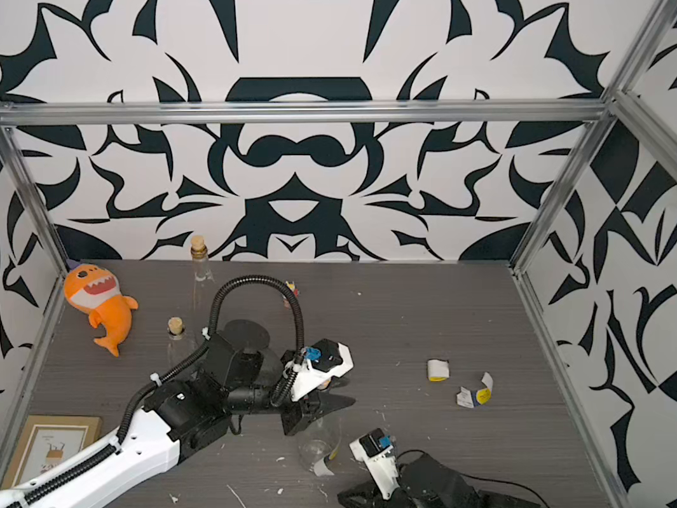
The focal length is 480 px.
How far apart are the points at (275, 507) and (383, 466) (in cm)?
25.4
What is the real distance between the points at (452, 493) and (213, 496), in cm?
44.7
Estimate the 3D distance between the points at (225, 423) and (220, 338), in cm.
10.1
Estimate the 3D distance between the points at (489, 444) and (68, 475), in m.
0.807
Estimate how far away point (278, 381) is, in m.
0.621
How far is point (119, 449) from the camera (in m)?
0.487
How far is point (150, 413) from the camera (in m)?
0.532
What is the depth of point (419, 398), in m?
0.998
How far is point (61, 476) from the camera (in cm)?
44.8
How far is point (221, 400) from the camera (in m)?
0.563
